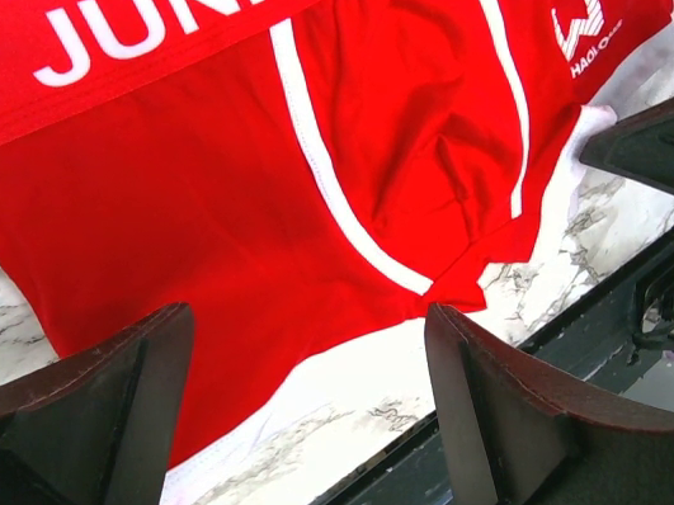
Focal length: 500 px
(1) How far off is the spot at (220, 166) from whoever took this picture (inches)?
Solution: about 6.9 inches
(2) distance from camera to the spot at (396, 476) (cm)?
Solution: about 30.2 centimetres
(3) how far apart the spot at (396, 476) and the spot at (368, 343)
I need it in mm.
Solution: about 107 millimetres
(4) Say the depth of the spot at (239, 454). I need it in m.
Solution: about 0.212 metres
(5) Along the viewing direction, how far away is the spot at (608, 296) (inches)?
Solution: about 15.3 inches
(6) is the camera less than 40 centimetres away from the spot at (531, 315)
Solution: yep
